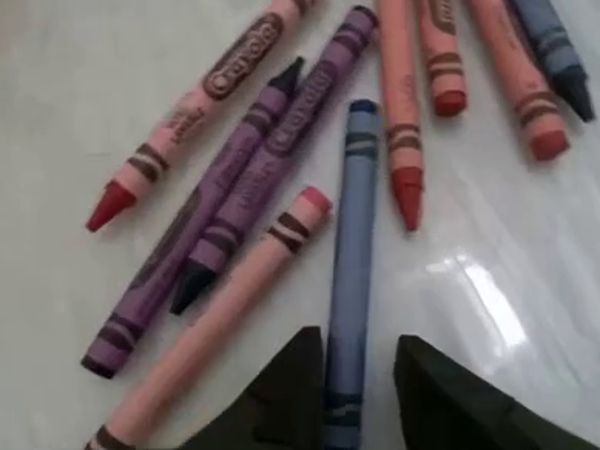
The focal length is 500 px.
In the pointing direction, the distance still to close between the jaws and the blue crayon near (352, 285) is 0.6cm.
To face the blue crayon near (352, 285) head-on, the hand should translate 0.4cm to the left and 1.4cm up.
The lateral offset of the pink crayon near (213, 325) from the gripper fingertips is 3.5cm to the left.
In the wrist view, the vertical jog that puts the tool tip in line with the pink crayon near (213, 325) is 0.6cm up.
